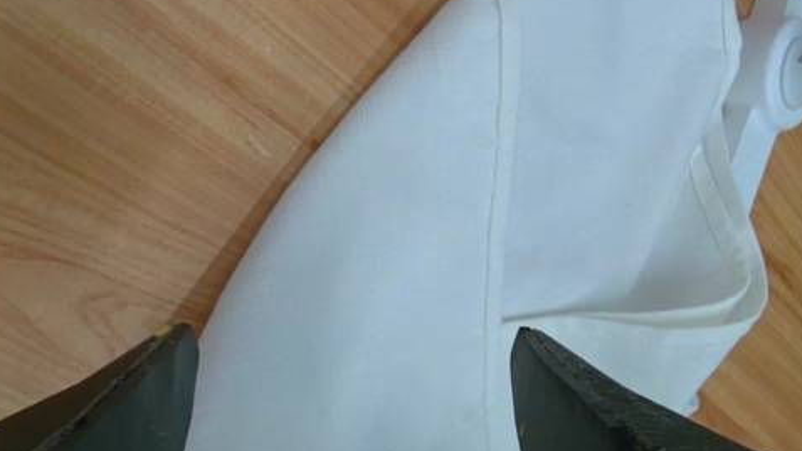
the cloth at 513,197 sideways distance from gripper - 65 millimeters right.
camera-to-cloth at 513,197 distance - 304 millimeters.
